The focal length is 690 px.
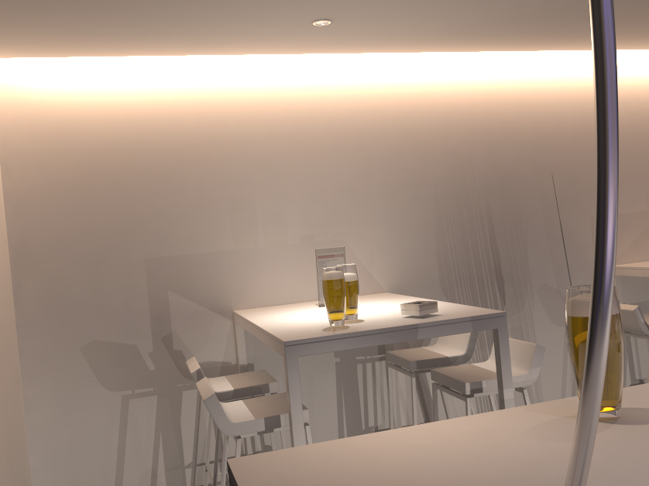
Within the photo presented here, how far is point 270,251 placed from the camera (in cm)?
425

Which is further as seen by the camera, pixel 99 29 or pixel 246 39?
pixel 246 39

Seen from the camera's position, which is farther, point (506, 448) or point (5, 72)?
point (5, 72)

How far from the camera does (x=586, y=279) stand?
15.9 ft

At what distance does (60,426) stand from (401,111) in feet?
9.24

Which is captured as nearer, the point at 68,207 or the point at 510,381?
the point at 510,381

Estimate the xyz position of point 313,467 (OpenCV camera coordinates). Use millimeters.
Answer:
(-19, 386, 1178)

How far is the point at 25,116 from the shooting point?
3.89 metres

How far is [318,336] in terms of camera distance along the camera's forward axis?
279 centimetres

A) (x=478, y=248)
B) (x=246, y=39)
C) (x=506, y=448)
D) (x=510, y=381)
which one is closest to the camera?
(x=506, y=448)

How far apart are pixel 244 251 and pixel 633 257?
284 centimetres

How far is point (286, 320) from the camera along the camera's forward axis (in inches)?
136

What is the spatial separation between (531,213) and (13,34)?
132 inches

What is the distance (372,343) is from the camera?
2.83 meters

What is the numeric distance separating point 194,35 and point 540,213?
8.58 feet

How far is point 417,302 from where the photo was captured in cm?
315

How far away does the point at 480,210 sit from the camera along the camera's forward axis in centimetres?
463

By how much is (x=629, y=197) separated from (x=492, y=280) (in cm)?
126

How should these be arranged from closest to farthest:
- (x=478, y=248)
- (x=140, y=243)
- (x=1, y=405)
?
1. (x=1, y=405)
2. (x=140, y=243)
3. (x=478, y=248)

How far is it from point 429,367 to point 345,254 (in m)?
0.93

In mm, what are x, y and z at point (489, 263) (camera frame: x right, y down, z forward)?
(1118, 140, 4638)

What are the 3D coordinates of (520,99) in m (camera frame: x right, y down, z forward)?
(1.36, -0.99, 4.72)

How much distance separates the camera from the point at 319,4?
3291 mm
